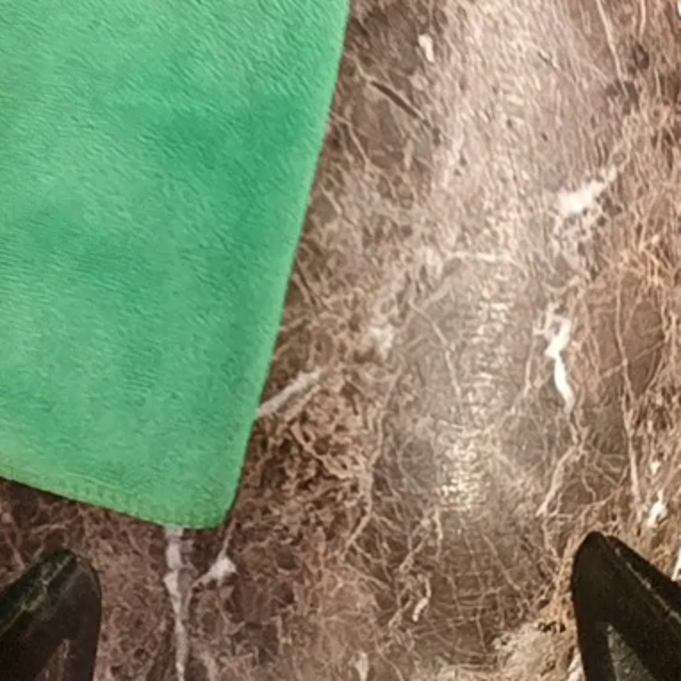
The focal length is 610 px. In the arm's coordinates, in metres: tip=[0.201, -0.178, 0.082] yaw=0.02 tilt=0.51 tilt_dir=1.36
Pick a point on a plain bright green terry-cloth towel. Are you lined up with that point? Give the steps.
Plain bright green terry-cloth towel: at (47, 120)
Going straight down, the gripper lands at: (305, 476)
Error right in the picture ≈ -0.067 m
Error up in the picture ≈ 0.094 m
Picture right, in the arm's axes = (cos(yaw), sin(yaw)) = (cos(0.02), sin(0.02)) = (1.000, 0.020)
Picture up, in the arm's axes = (-sin(yaw), cos(yaw)) = (-0.020, 1.000)
Move = error right × picture right + error up × picture up = -0.067 × (1.000, 0.020) + 0.094 × (-0.020, 1.000) = (-0.069, 0.093) m
Goal = tip + move = (0.201, -0.178) + (-0.069, 0.093) = (0.132, -0.085) m
Length of the move = √((-0.069)² + 0.093²) = 0.116 m
Lined up (within 0.02 m)? 0.116 ≥ 0.02, so no
